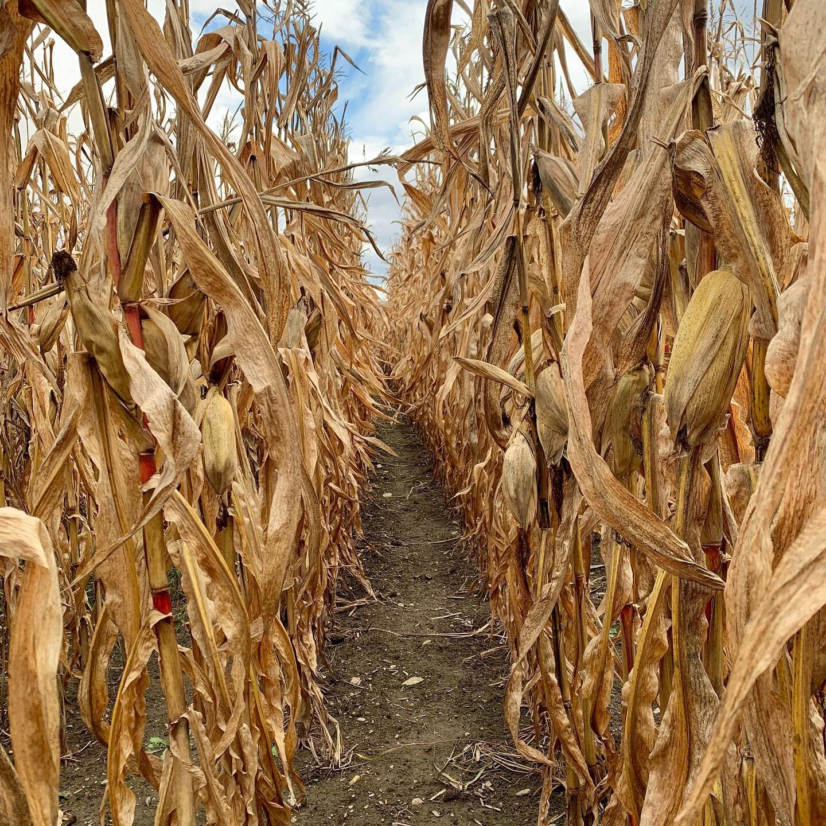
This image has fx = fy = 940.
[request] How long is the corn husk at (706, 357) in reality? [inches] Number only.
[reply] 7.9
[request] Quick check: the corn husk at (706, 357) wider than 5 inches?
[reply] No.
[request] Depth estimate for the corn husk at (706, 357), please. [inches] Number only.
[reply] 40.3
